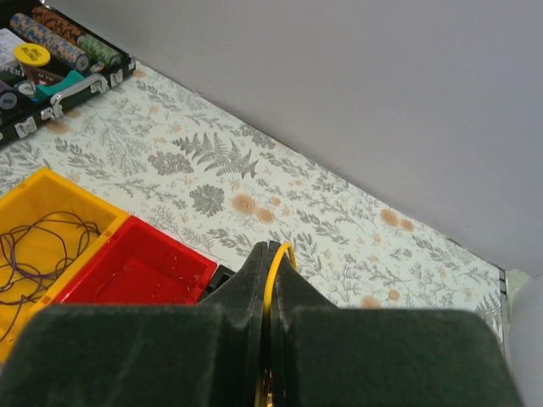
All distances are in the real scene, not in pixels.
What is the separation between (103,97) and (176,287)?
37.8cm

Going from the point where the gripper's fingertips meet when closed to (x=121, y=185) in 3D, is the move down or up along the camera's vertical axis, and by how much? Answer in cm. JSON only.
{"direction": "up", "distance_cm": 5.2}

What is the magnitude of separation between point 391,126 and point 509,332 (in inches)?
17.51

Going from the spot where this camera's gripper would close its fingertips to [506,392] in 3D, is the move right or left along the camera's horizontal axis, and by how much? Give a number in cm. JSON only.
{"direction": "right", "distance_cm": 2.2}

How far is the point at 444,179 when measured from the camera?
594 millimetres

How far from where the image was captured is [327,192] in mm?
636

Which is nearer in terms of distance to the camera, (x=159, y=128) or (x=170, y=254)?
(x=170, y=254)

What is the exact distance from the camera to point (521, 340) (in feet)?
1.953

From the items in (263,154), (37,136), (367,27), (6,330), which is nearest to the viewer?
(6,330)

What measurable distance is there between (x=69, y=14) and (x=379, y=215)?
0.729 meters

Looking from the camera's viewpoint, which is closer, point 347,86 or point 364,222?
point 347,86

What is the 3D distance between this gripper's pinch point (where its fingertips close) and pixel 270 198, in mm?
433

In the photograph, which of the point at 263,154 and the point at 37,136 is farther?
the point at 263,154

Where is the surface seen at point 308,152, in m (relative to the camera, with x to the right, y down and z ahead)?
(0.073, -0.110, 0.668)

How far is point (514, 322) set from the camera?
0.629 meters

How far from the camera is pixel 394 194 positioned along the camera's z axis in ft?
2.174

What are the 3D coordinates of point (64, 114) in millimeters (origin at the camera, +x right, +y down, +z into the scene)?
(-341, -154, 543)

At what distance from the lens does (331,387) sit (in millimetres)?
29

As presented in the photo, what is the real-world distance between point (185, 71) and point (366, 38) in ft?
1.137

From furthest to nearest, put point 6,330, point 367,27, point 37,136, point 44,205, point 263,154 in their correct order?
1. point 263,154
2. point 37,136
3. point 367,27
4. point 44,205
5. point 6,330

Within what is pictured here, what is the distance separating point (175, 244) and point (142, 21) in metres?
0.452

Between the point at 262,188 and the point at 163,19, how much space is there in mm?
346

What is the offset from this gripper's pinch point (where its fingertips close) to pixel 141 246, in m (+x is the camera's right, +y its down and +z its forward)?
(-0.162, 0.030, 0.266)

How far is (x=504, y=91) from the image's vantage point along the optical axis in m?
0.461

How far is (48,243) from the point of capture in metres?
0.418

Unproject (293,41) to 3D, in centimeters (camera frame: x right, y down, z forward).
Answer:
(3.4, -26.2, 52.2)

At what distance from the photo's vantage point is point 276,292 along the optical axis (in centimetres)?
8.9
